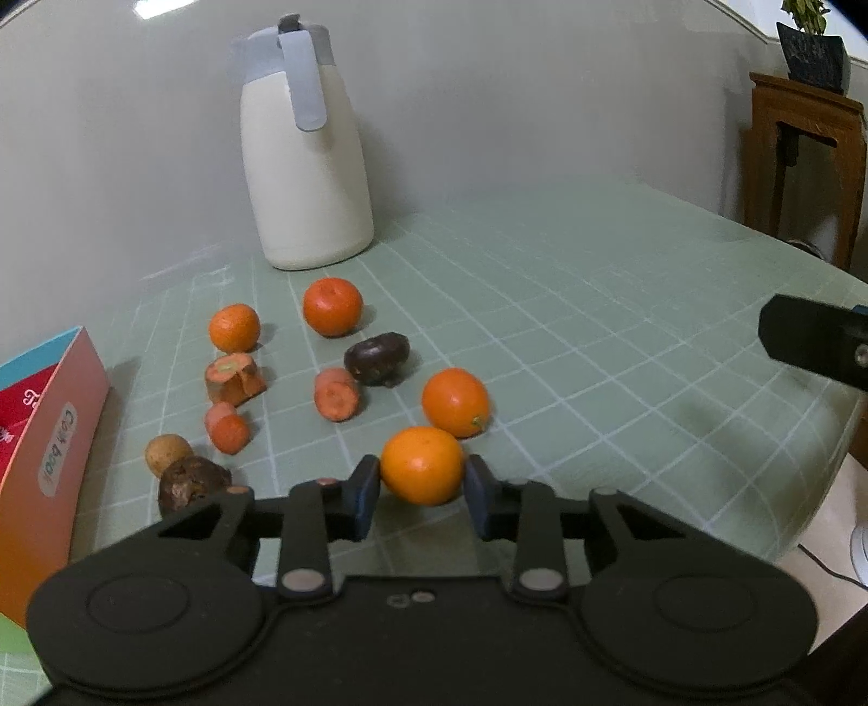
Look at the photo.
After a horizontal flip of the picture, which one should I tell a viewer is the rightmost, the dark mangosteen or the brown fruit at 187,483?
Options: the brown fruit | the dark mangosteen
the brown fruit

Under the convention that brightness falls off with distance from the lens in a depth image, which object shows up more dimly, the dark mangosteen or the orange at 422,464?
Options: the orange | the dark mangosteen
the dark mangosteen

Suppose a bug flipped the camera feed horizontally. Would the brown fruit at 187,483 then show up to the left or right of the orange at 422,464?
Options: left | right
right

If the picture were mirrored horizontally, on which side of the small tan fruit at 166,453 would the cream thermos jug show up, right or left?
Options: right | left
left

Which side edge of the image does the dark mangosteen manage to be nearer to than the small tan fruit at 166,453, right or left?
Options: right | left
right

